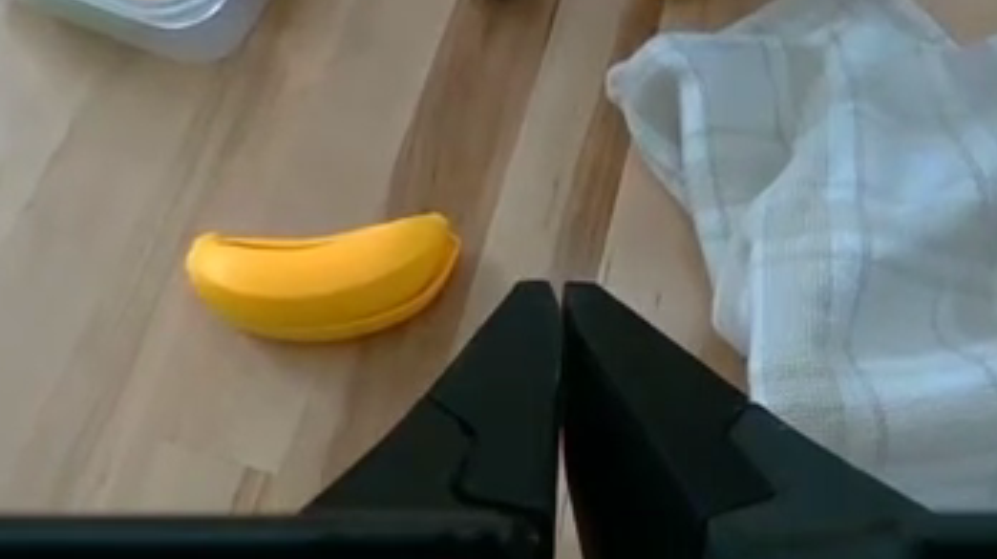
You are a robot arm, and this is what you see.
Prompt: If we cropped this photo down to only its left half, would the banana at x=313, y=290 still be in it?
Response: yes

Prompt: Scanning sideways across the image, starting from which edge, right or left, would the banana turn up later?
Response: right

